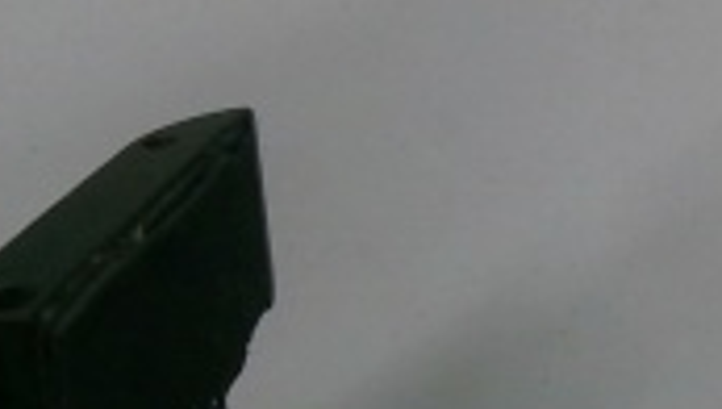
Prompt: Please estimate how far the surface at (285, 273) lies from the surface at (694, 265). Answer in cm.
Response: ~6.8 cm

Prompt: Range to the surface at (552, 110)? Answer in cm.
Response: ~16.6 cm

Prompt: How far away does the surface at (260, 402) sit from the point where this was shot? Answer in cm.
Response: ~14.6 cm

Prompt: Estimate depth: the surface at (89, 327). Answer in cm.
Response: ~7.0 cm

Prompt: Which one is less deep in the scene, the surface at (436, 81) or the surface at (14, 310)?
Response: the surface at (14, 310)

